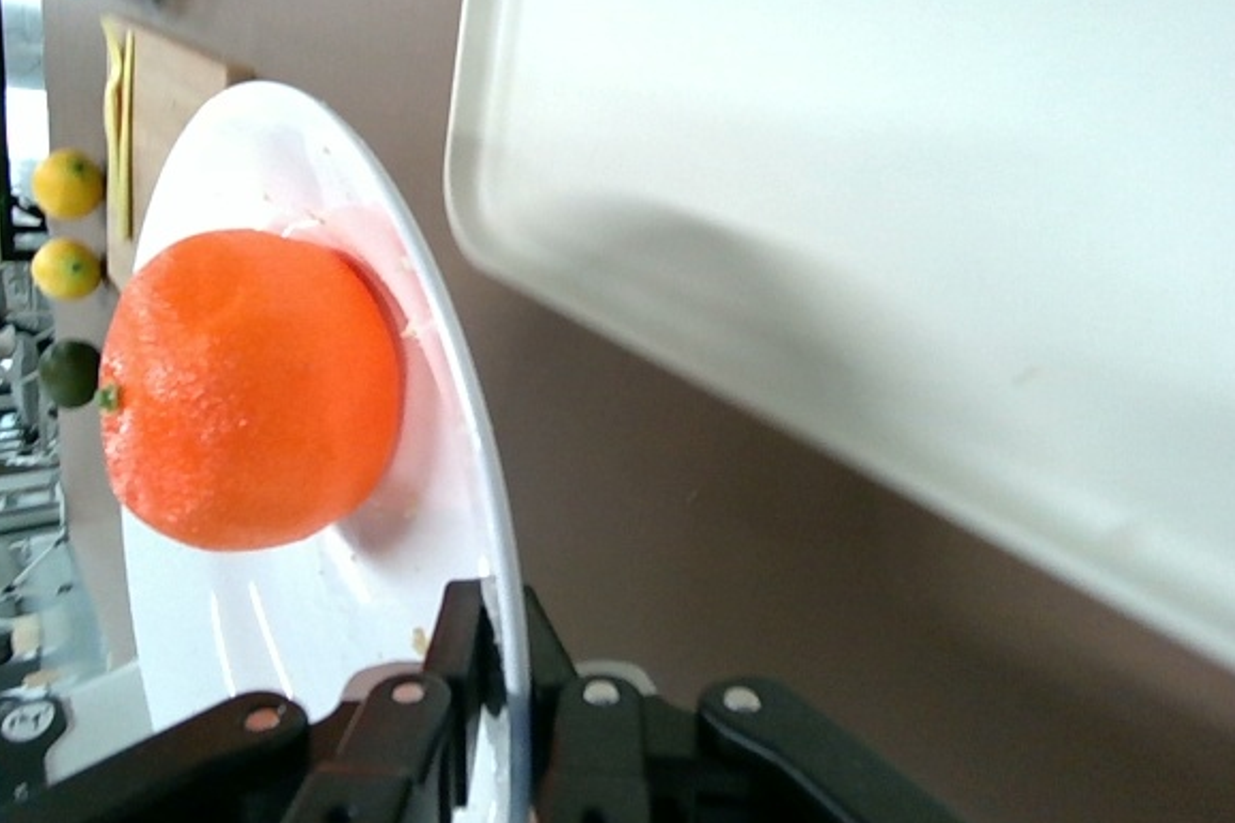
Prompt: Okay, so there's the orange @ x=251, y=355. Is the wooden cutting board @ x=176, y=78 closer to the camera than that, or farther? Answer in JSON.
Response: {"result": "farther"}

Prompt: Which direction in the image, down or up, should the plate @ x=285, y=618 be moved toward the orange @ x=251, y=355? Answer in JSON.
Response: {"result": "up"}

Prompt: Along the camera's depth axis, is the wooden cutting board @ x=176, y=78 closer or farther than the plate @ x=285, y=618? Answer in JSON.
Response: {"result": "farther"}

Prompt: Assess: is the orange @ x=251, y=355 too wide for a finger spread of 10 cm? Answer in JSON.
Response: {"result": false}

